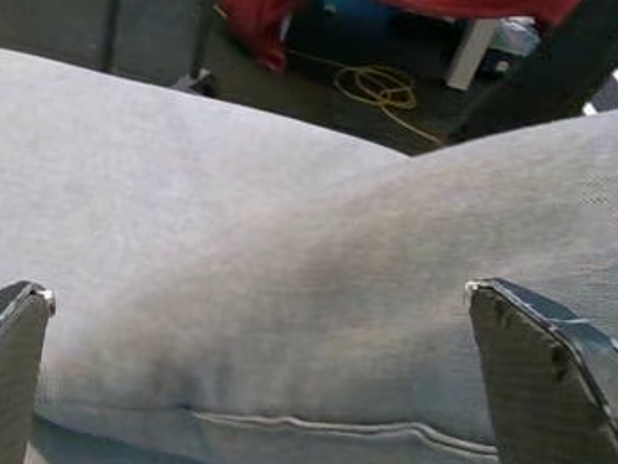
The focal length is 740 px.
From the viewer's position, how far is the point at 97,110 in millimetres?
604

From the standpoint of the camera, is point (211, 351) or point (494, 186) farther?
point (211, 351)

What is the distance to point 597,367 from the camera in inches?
3.45

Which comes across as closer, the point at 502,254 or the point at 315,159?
the point at 502,254

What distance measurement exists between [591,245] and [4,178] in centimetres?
42.2

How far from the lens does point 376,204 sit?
25.1 cm

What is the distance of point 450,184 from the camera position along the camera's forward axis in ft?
0.773

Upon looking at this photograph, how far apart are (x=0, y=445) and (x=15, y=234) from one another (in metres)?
0.407

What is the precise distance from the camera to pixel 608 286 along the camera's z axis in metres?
0.183

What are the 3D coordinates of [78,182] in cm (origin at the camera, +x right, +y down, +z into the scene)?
(-16.8, -3.6, 52.0)

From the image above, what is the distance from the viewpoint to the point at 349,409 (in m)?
0.228

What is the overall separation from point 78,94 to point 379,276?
18.05 inches

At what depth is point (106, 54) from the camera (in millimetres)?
840

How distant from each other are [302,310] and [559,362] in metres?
0.159

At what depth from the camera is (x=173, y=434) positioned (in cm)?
29.3

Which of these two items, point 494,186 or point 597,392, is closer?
point 597,392

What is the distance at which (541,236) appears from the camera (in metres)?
0.202

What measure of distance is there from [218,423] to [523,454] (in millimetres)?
185

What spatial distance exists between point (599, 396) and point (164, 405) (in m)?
0.226

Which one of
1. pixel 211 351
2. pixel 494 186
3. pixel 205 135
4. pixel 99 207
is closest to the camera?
pixel 494 186

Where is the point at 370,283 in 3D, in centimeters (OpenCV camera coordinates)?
(1.9, 1.6, 23.3)

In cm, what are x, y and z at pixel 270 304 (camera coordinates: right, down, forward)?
(-1.4, 2.6, 25.7)

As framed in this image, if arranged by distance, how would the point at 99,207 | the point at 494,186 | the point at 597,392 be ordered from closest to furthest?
the point at 597,392 < the point at 494,186 < the point at 99,207
